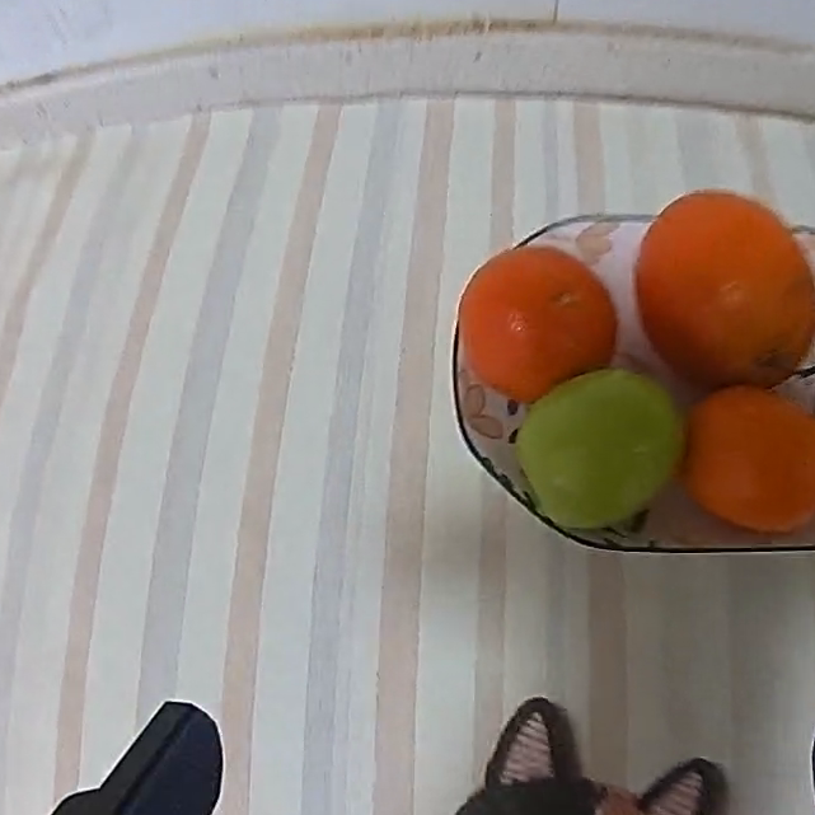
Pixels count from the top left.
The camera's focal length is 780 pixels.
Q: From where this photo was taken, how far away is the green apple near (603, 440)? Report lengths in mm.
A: 260 mm
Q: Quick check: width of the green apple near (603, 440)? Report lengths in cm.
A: 5.7 cm
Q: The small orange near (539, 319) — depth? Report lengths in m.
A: 0.282 m
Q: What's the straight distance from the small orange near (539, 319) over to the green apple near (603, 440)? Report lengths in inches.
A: 2.2 in
